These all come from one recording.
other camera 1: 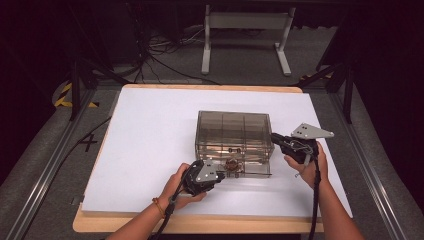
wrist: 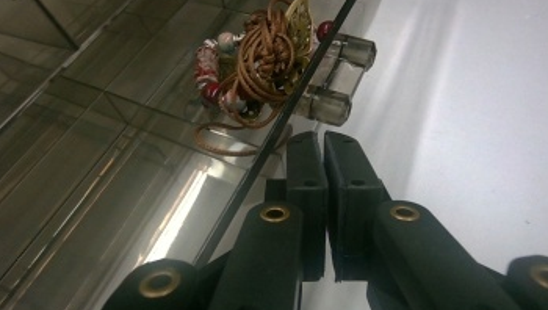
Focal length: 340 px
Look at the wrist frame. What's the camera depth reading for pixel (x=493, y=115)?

149 mm or so.

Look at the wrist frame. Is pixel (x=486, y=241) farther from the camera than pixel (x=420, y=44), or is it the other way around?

Probably pixel (x=420, y=44).

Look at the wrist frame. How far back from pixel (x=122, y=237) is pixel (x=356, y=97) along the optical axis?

Roughly 25 mm.

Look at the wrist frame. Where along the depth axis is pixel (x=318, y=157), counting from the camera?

91 mm or so.

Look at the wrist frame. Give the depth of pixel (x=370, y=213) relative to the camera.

Looks like 75 mm.

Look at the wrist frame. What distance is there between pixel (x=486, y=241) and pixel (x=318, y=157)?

About 80 mm, straight-line.

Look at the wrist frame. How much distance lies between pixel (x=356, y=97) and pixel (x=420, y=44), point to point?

Roughly 51 mm in a straight line.

